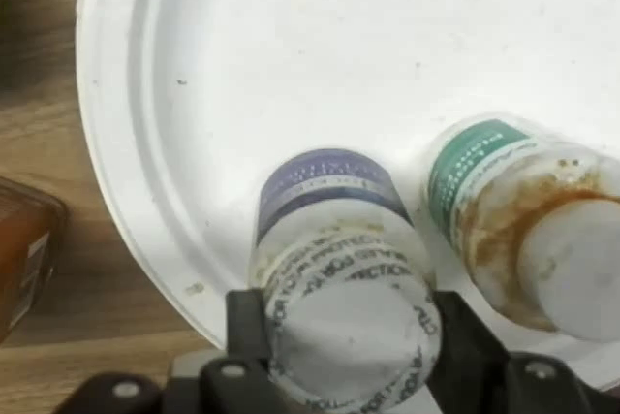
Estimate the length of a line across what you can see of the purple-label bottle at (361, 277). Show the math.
True span ≈ 3.8 cm
Opposite edges: (265, 299), (428, 263)
Span in pixels = sqrt((428 - 265)^2 + (299 - 263)^2) = 167 px
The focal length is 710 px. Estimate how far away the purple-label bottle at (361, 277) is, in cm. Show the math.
Depth = focal length * true span / span in pixels = 710 * 3.8 / 167 = 16.2 cm
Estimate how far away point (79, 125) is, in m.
0.240
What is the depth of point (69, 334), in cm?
26.3
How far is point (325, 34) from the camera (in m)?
0.220
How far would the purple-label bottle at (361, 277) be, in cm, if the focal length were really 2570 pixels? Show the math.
Depth = focal length * true span / span in pixels = 2570 * 3.8 / 167 = 58.5 cm
